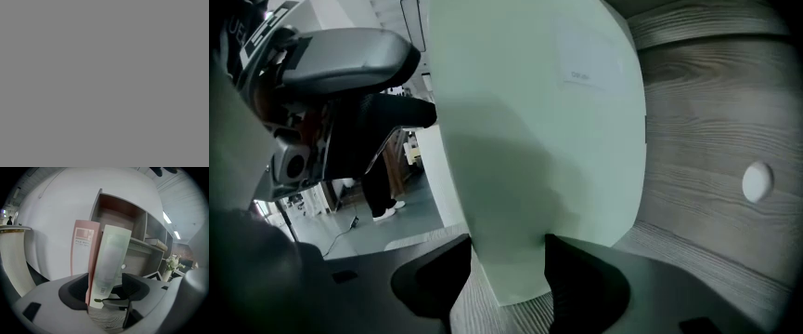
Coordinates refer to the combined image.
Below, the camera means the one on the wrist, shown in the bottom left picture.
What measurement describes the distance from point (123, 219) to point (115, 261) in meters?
0.371

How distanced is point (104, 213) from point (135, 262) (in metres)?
0.500

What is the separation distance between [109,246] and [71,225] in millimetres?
398

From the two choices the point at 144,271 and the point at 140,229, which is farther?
the point at 144,271

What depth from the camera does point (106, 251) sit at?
102 millimetres

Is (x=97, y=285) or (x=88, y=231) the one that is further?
(x=97, y=285)

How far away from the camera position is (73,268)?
11.0cm

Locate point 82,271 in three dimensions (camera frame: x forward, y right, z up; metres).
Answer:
(0.113, -0.058, -0.054)

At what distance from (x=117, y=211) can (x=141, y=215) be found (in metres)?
0.174

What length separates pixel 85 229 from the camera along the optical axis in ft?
0.308

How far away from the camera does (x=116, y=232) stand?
0.313 feet

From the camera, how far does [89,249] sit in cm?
10.0

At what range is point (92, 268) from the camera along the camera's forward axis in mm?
109

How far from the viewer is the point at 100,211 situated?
30.6 cm

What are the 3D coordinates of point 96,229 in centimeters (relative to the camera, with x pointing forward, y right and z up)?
(9.4, -1.8, 4.3)

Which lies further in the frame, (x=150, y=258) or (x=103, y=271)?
(x=150, y=258)

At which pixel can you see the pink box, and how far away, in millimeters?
(81, 252), 101 millimeters

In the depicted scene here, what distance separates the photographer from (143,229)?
242 mm
